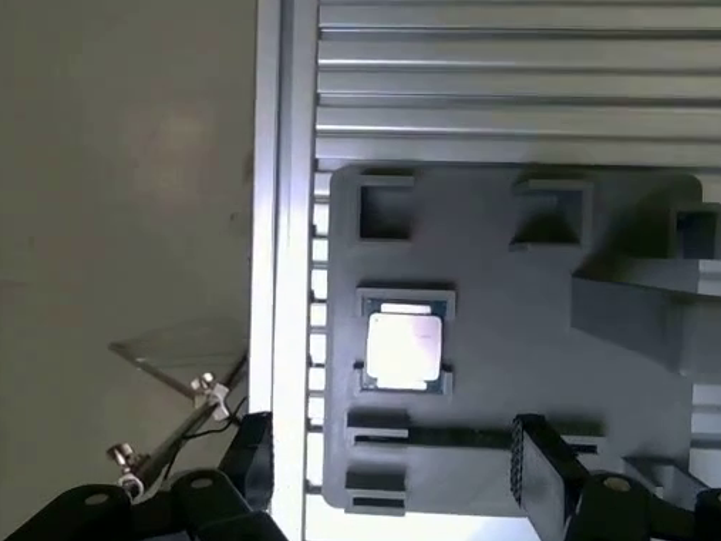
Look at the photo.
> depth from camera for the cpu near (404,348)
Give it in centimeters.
The estimated depth of the cpu near (404,348) from the camera is 32.0 cm.
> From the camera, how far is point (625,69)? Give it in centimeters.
Point (625,69) appears at a camera distance of 33.3 cm.
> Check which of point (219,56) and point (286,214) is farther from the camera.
Between point (219,56) and point (286,214), the more distant from the lens is point (219,56).
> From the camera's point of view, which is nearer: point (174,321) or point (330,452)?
Point (174,321) and point (330,452) differ in depth, and the closer of them is point (330,452).
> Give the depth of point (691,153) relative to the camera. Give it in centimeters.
The distance between the lens and point (691,153) is 33.6 cm.
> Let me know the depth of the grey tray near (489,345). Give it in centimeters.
From where the picture was taken, the grey tray near (489,345) is about 33.5 cm away.
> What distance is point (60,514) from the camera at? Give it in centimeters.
The range from the camera to point (60,514) is 9.1 cm.
